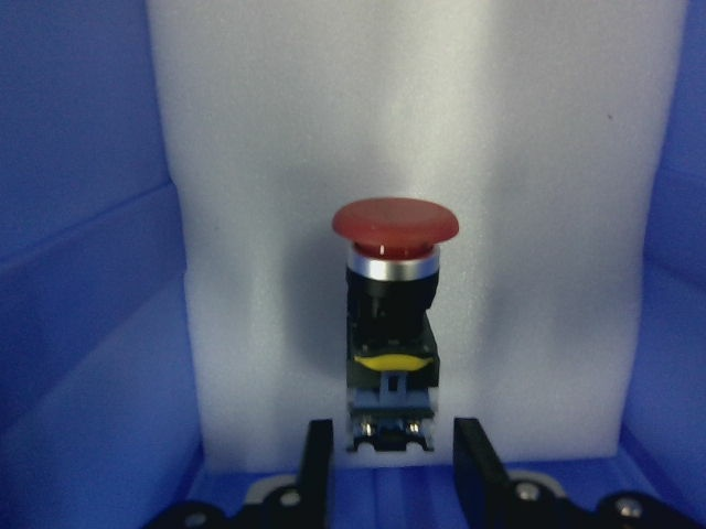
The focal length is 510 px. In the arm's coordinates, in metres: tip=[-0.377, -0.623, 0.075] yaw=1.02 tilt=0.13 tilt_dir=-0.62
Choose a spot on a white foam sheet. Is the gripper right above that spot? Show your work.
White foam sheet: at (515, 115)
Where the gripper would land: (390, 428)
Offset right in the image: about 0.045 m
Offset up in the image: about 0.101 m
Image right, in the arm's axes = (cos(yaw), sin(yaw)) = (cos(1.02), sin(1.02)) = (0.523, 0.852)
Image up, in the arm's axes = (-sin(yaw), cos(yaw)) = (-0.852, 0.523)
Move = offset right * image right + offset up * image up = 0.045 * (0.523, 0.852) + 0.101 * (-0.852, 0.523) = (-0.063, 0.091) m
Target = tip + move = (-0.377, -0.623) + (-0.063, 0.091) = (-0.440, -0.532) m
Distance to move = sqrt((-0.063)^2 + 0.091^2) = 0.111 m
Lined up (within 0.02 m)? 0.111 >= 0.02, so no
